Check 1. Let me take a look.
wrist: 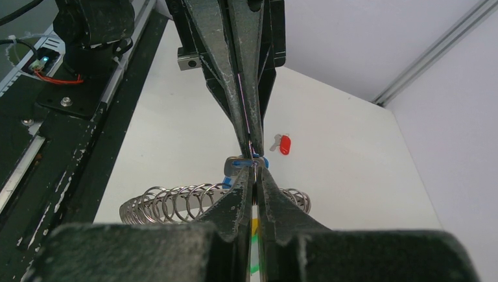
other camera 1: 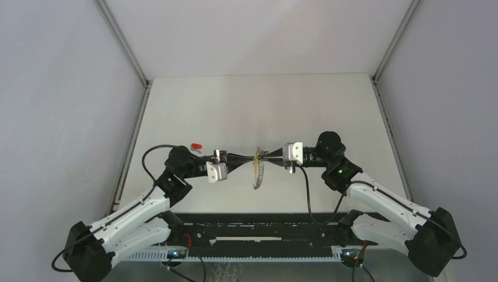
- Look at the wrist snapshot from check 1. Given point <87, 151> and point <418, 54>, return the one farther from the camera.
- Point <418, 54>
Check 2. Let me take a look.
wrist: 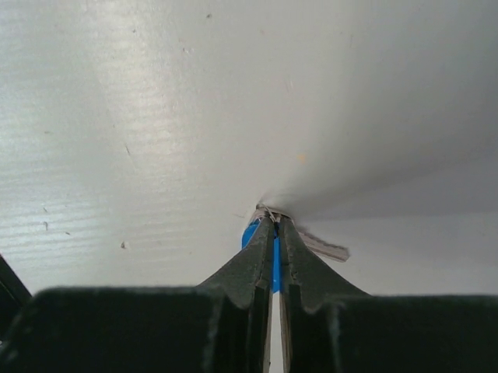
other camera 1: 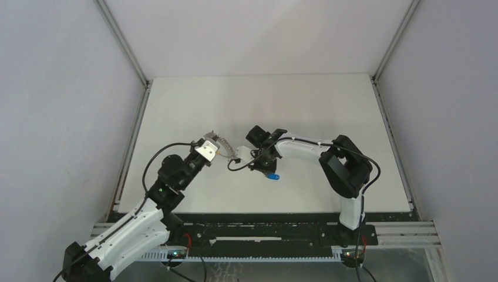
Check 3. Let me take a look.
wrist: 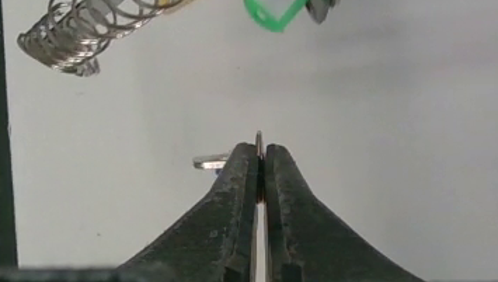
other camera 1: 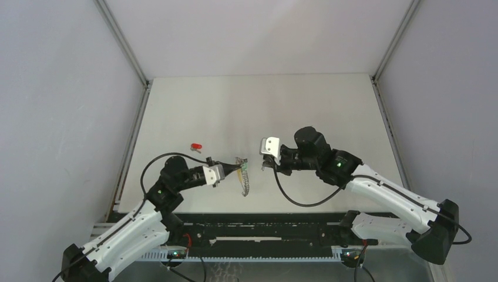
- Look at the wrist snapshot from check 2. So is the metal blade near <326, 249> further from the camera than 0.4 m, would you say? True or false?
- False
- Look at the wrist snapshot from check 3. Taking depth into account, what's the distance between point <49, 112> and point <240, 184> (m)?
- Around 0.261 m
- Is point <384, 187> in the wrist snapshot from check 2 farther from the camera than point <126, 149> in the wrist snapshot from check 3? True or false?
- False
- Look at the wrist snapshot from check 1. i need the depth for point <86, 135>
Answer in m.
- Around 0.398 m
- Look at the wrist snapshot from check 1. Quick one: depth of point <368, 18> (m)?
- Around 0.704 m
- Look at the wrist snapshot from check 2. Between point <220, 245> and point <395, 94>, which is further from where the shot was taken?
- Point <220, 245>
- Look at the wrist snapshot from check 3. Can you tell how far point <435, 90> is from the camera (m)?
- Around 0.396 m
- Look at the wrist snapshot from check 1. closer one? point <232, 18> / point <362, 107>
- Point <232, 18>
